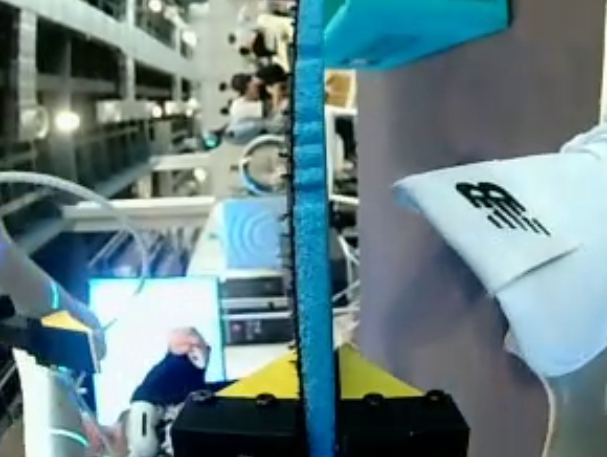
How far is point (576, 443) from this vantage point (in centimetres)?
14.9

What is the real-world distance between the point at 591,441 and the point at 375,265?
69.7 cm

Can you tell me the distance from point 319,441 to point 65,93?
785.2 cm

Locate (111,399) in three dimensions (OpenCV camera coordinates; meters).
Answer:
(-0.908, 0.824, 1.849)

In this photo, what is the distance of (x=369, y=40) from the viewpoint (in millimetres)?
405

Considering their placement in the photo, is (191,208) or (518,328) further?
(191,208)

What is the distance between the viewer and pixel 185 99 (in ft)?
25.175

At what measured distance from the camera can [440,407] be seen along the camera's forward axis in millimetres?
83

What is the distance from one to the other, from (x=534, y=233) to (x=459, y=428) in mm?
46

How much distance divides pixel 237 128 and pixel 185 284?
5.785 feet

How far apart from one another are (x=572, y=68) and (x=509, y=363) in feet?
0.844

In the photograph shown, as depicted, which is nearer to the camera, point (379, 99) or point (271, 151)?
point (379, 99)

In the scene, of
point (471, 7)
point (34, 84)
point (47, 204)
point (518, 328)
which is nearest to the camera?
point (518, 328)

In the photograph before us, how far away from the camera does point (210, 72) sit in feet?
23.373

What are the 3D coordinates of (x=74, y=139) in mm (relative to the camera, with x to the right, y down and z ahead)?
(-3964, -1447, 6756)

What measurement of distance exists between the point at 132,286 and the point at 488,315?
182.0 centimetres

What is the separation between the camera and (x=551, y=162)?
113 millimetres

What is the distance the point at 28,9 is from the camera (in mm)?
4989

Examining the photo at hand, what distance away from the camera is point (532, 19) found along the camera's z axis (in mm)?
277

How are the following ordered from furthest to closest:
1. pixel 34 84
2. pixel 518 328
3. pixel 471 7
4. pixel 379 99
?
pixel 34 84 > pixel 379 99 > pixel 471 7 > pixel 518 328

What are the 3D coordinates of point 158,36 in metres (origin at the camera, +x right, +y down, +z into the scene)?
(-2.774, -3.530, 7.394)

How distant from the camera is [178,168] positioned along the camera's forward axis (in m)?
7.377

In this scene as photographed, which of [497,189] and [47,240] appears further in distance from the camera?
[47,240]
